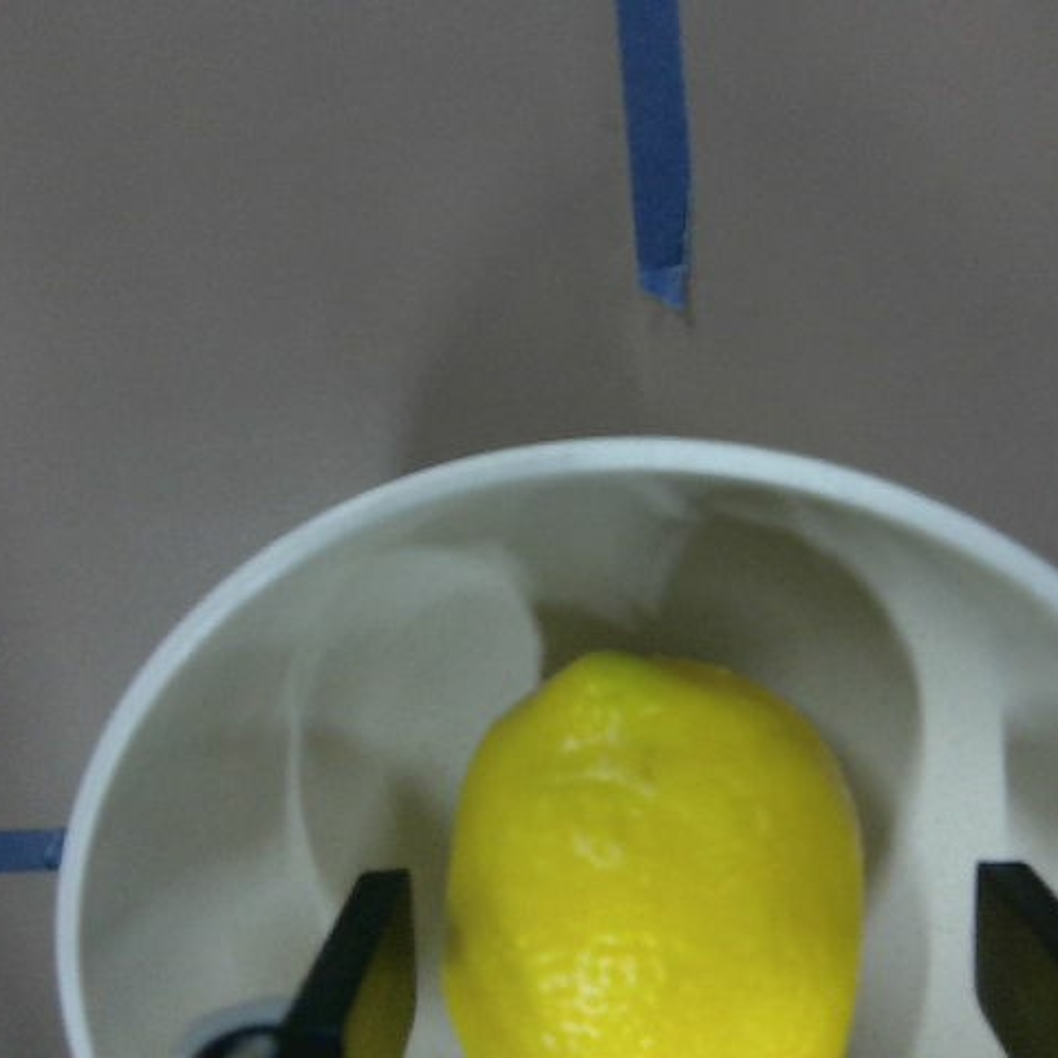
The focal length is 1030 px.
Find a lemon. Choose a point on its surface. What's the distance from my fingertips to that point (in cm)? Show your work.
Where the fingertips would meet: pixel (688, 898), depth ≈ 16.0 cm
Lemon: pixel (655, 891), depth ≈ 13.1 cm
Ahead = object depth - fingertip depth = 13.1 - 16.0 = -2.9 cm
Right of the fingertips ≈ -0.6 cm
Down from the fingertips ≈ -1.1 cm
Distance = sqrt(ahead^2 + right^2 + down^2) = sqrt((-2.9)^2 + (-0.6)^2 + (-1.1)^2) = 3.2 cm
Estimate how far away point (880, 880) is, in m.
0.20
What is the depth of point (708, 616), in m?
0.18
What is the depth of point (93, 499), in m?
0.19
